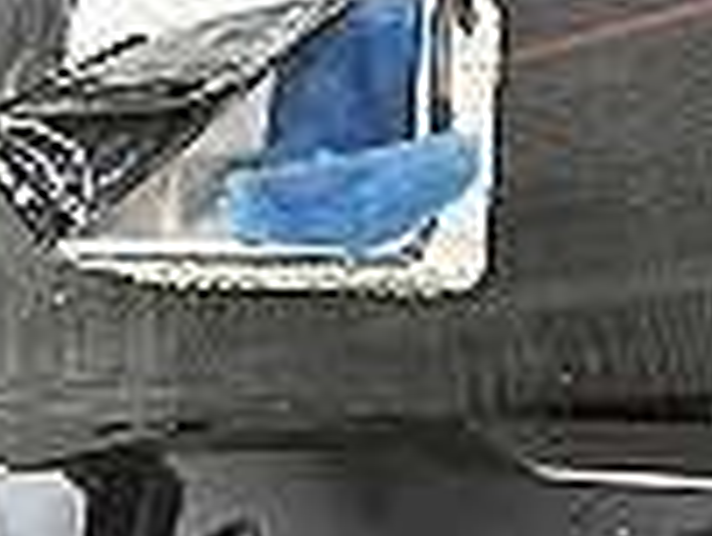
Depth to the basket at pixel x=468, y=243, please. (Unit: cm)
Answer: 51.0 centimetres
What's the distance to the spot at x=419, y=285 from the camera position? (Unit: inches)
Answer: 21.1 inches
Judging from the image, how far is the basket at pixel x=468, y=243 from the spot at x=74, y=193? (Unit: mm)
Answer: 317 millimetres
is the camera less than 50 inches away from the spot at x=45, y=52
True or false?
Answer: true
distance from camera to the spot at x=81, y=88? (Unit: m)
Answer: 0.472 metres
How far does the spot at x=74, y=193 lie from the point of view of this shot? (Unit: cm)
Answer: 47.9 centimetres
